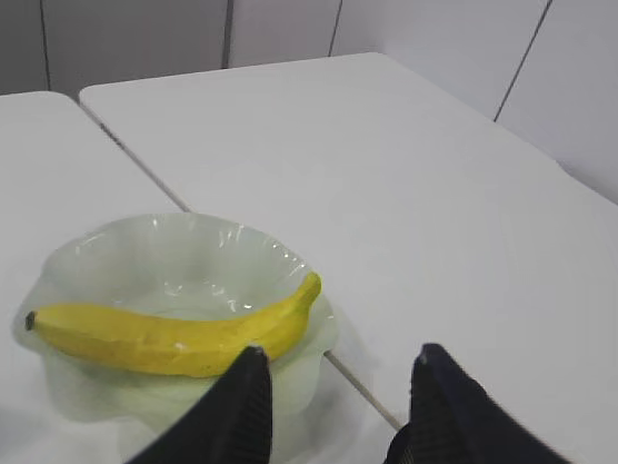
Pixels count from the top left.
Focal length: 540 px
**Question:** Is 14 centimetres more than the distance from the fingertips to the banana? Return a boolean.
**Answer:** false

